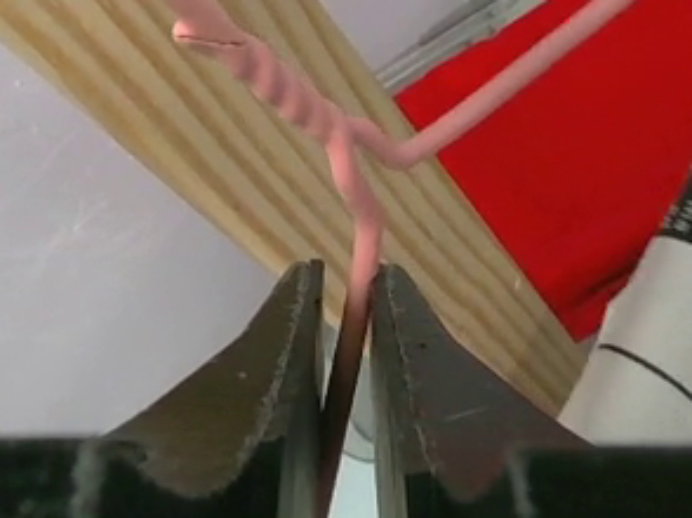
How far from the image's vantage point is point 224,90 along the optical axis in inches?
6.51

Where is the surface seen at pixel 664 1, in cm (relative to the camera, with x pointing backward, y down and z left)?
(-64.8, -18.7, -22.9)

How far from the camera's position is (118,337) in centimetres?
67.3

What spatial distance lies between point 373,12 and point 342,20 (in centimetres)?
4.0

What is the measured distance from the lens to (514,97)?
0.639 metres

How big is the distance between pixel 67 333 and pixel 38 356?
0.081 ft

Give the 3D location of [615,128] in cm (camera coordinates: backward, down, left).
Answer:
(-62.4, -9.1, -18.3)

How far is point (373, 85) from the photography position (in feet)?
0.638

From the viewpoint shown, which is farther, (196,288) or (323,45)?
(196,288)

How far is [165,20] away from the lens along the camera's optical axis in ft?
0.498

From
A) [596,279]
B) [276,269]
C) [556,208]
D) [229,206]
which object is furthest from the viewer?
[556,208]

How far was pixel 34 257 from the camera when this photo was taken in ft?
1.986

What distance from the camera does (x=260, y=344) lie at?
107 mm

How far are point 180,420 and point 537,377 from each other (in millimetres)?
214

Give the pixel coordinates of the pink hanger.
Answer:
(356, 175)

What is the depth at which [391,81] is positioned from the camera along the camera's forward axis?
2.268 feet

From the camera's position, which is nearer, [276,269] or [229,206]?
[229,206]

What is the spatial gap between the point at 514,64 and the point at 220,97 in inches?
20.10
